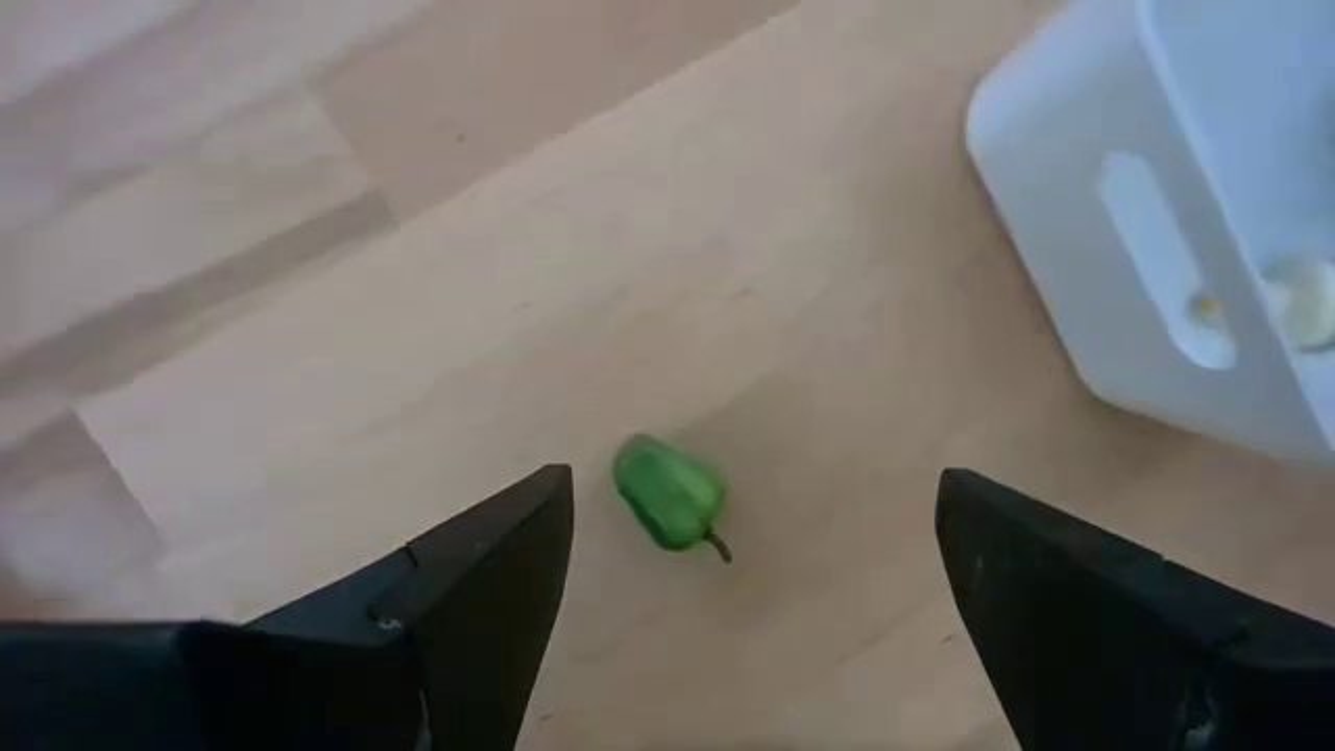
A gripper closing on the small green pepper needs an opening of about 3.6cm.
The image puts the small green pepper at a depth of 19.8cm.
